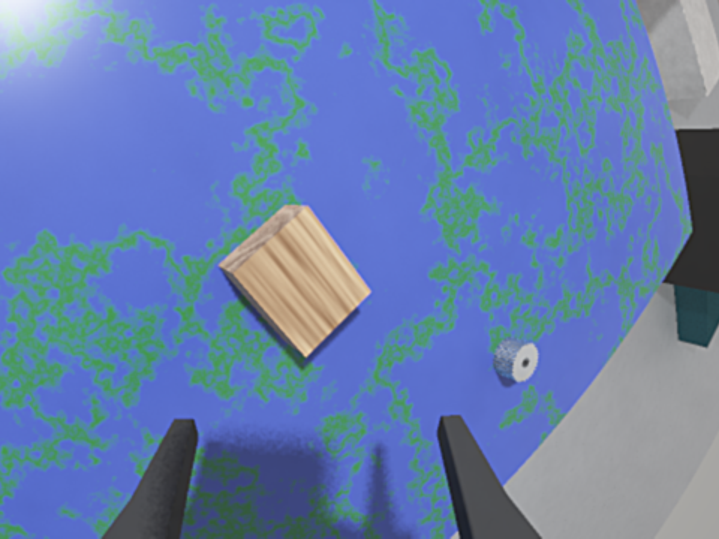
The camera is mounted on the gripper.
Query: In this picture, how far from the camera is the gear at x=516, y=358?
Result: 25.4 cm
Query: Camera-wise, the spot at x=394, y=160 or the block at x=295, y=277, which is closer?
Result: the block at x=295, y=277
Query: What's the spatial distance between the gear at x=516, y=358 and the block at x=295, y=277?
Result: 14.6 cm
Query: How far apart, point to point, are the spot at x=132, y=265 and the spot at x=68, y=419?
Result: 6.8 cm
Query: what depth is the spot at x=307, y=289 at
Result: 17.5 cm
